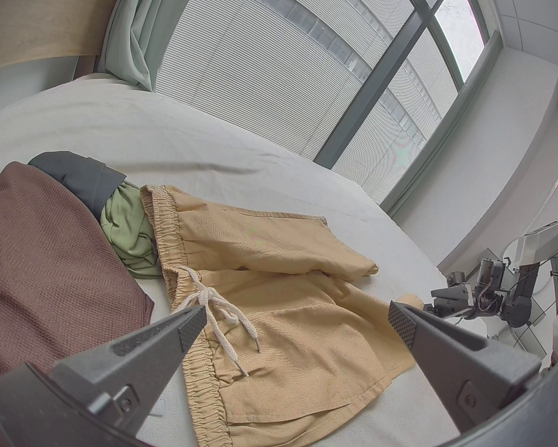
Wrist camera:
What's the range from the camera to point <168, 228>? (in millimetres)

215

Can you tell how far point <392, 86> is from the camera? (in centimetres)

116.6

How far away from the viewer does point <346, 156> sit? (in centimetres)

147.5

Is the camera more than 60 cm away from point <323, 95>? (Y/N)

Y

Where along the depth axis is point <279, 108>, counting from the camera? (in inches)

44.6

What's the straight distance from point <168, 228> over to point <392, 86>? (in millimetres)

1749

